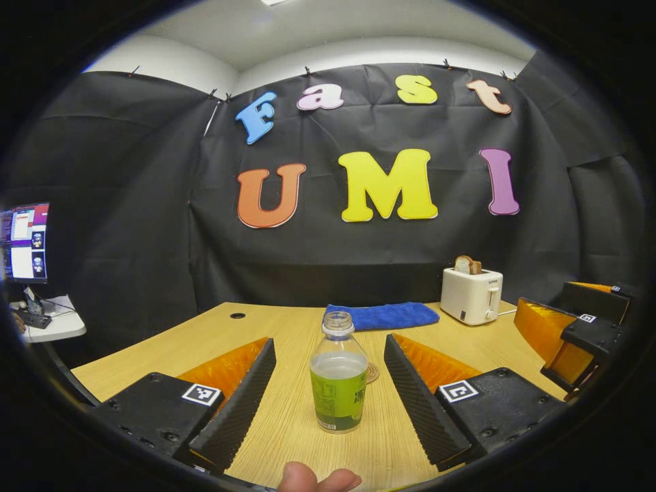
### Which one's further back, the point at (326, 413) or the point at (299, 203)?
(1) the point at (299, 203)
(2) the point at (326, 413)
1

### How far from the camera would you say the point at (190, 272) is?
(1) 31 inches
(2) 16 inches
1

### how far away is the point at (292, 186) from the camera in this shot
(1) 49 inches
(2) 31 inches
2

